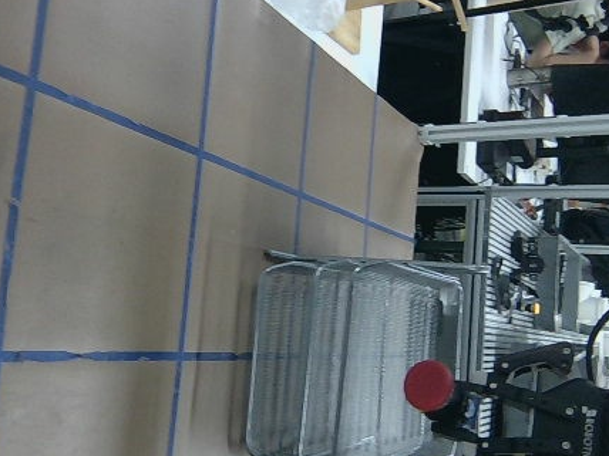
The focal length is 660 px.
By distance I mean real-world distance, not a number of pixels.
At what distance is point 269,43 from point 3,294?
512 mm

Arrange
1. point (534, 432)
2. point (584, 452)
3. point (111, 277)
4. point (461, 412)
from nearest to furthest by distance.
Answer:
point (584, 452), point (534, 432), point (461, 412), point (111, 277)

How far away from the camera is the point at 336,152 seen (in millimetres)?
1084

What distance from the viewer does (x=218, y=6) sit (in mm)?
807

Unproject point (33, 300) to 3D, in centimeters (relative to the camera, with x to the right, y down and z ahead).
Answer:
(-24.2, 6.5, 58.1)

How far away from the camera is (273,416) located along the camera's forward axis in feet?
2.804

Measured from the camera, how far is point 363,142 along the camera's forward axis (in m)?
1.170

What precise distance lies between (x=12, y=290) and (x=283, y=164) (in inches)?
18.18

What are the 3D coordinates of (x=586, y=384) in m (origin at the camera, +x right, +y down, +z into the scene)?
(0.220, 0.122, 0.517)

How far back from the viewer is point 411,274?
886mm

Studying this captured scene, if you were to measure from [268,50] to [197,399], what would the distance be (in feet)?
1.544

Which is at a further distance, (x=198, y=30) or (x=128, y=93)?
(x=198, y=30)

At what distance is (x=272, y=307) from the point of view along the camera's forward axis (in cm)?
87.8

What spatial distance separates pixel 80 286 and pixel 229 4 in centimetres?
40.8

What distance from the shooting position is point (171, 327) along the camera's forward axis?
73.9 centimetres

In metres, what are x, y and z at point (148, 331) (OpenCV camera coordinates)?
(-0.169, 0.113, 0.708)

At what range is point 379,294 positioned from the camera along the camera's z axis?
0.856 m

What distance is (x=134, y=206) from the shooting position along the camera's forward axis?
689 mm

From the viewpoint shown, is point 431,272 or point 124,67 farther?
point 431,272

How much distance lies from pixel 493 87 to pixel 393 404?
151.8 cm

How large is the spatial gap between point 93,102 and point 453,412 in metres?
0.446

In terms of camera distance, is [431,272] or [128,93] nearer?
[128,93]

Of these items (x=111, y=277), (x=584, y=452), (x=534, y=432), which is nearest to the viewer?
(x=584, y=452)
